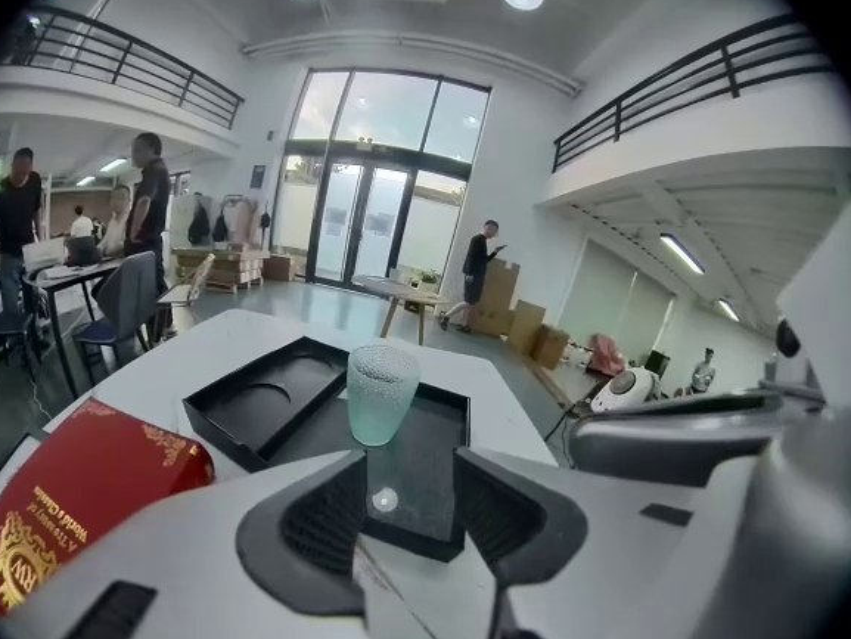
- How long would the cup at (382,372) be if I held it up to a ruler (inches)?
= 4.4
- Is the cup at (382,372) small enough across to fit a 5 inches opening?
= Yes.
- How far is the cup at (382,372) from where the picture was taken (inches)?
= 8.8
